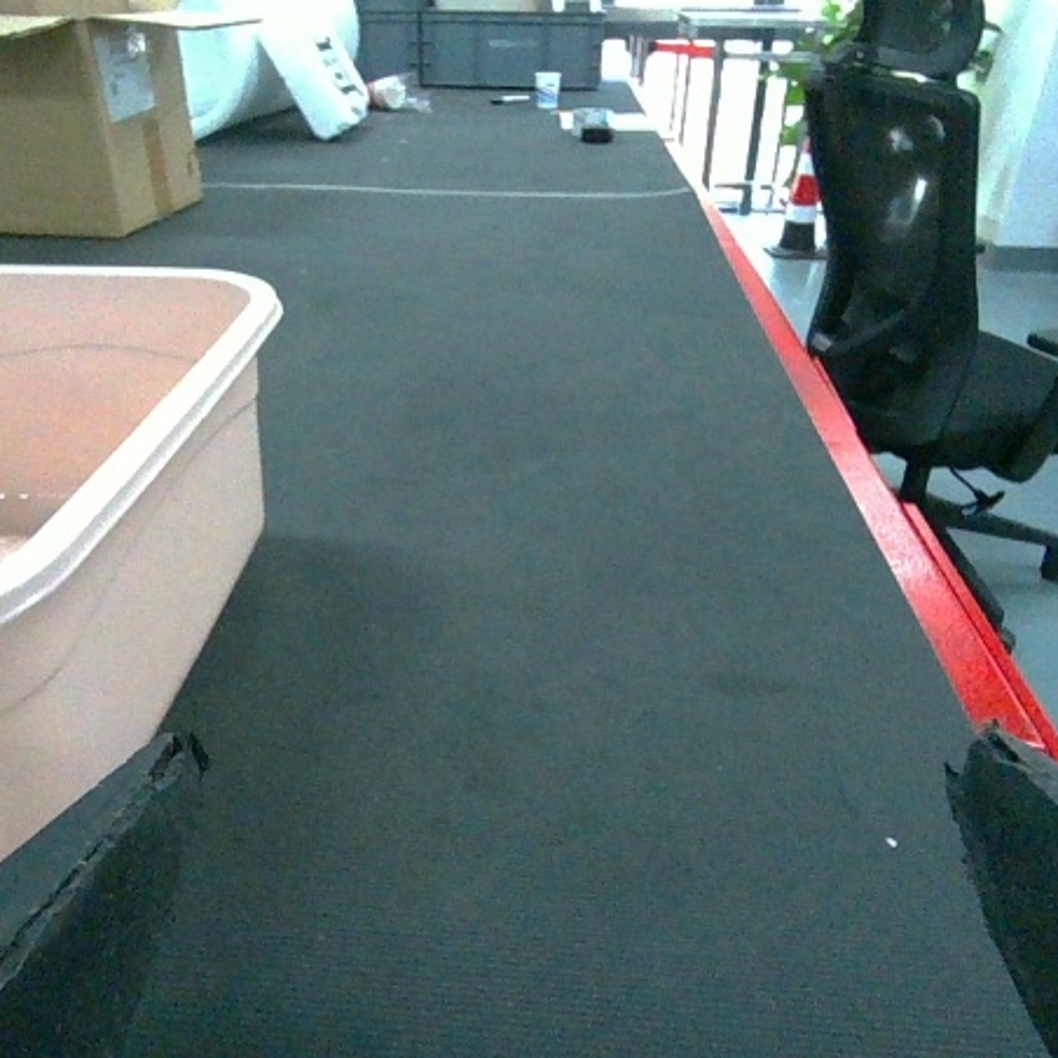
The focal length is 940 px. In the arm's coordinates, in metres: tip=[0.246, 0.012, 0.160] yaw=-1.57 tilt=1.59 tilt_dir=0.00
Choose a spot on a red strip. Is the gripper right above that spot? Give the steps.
Red strip: pixel (984, 675)
Where the gripper would land: below the image
Gap right in the image ≈ 0.230 m
Gap up in the image ≈ 0.297 m
Image right, in the arm's axes = (cos(yaw), sin(yaw)) = (cos(-1.57), sin(-1.57)) = (0.001, -1.000)
Image up, in the arm's axes = (-sin(yaw), cos(yaw)) = (1.000, 0.001)
Move = gap right × image right + gap up × image up = 0.230 × (0.001, -1.000) + 0.297 × (1.000, 0.001) = (0.297, -0.230) m
New position = tip + move = (0.246, 0.012) + (0.297, -0.230) = (0.543, -0.218) m
Length of the move = √(0.297² + (-0.230)²) = 0.376 m
Lined up (within 0.02 m)? 0.376 ≥ 0.02, so no
